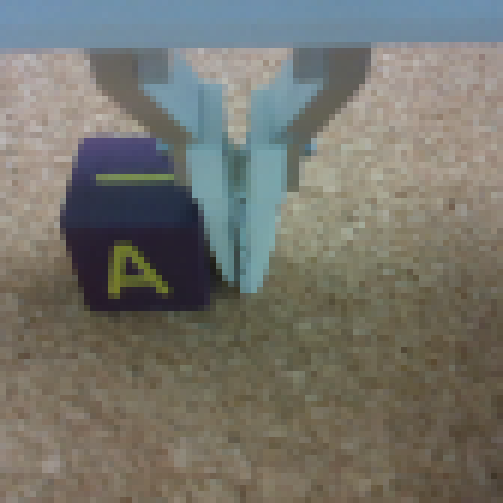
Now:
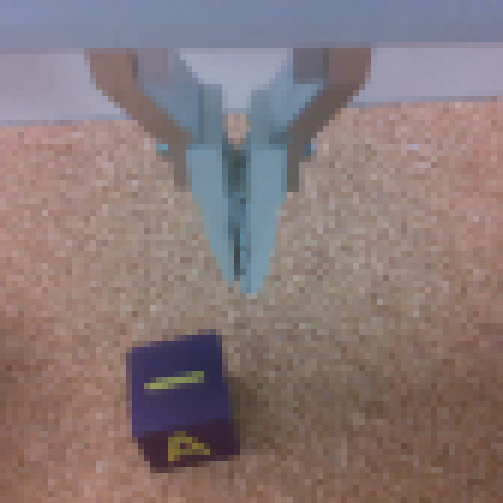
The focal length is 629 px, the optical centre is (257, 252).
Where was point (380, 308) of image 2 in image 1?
hidden
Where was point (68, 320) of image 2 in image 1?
out of view
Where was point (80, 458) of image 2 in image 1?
out of view
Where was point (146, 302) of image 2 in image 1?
out of view
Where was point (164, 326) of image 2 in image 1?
out of view
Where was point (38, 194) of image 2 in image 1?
out of view
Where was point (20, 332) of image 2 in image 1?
out of view
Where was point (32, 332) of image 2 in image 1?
out of view
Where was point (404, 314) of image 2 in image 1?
hidden
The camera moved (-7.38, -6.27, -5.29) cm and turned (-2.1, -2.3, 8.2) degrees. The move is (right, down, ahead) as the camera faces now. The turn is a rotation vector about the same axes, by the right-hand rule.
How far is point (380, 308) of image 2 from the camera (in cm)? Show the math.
Match in image 1: hidden, so can't triangulate
Depth ≈ 27.4 cm
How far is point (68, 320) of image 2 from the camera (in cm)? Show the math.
Match in image 1: out of view, so can't triangulate
Depth ≈ 28.3 cm
